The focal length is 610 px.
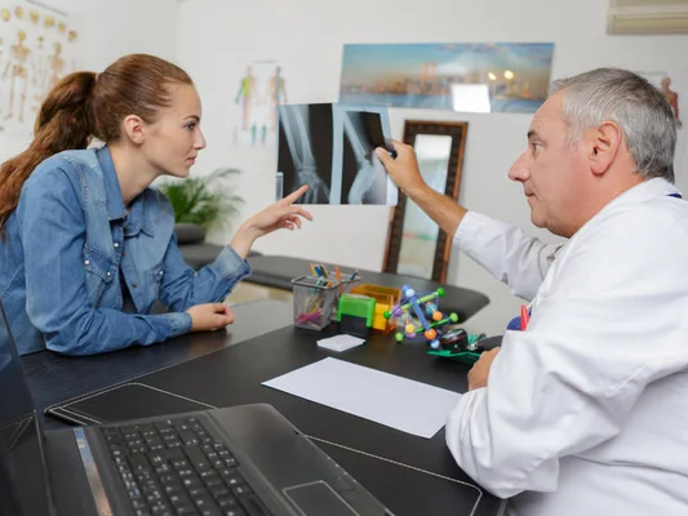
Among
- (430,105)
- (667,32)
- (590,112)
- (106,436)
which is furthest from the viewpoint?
(430,105)

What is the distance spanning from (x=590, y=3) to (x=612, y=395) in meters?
3.15

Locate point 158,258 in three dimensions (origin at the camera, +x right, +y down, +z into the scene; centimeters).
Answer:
(-45, 0, 150)

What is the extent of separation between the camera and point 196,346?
4.14 ft

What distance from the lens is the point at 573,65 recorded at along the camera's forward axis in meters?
3.35

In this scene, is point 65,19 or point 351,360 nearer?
point 351,360

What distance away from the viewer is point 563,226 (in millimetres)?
1102

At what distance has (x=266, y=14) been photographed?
4.26 meters

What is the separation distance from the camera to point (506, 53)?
11.5 ft

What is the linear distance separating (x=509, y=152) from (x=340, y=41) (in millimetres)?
1341

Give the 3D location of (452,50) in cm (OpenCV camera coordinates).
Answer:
(65, -124, 366)

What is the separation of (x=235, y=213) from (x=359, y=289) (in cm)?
313

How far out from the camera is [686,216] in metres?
0.86

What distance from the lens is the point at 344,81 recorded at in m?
4.00

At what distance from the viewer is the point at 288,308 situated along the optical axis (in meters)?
1.67

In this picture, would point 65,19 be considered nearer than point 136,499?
No

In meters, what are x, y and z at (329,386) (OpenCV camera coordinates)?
(-0.02, 0.22, 1.05)

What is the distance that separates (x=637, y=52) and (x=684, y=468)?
2.99 meters

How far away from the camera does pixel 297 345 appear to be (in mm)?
1291

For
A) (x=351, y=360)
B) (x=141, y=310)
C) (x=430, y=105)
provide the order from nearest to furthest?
(x=351, y=360) < (x=141, y=310) < (x=430, y=105)

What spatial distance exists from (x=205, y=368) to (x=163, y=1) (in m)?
4.10

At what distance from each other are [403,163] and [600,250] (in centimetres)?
89
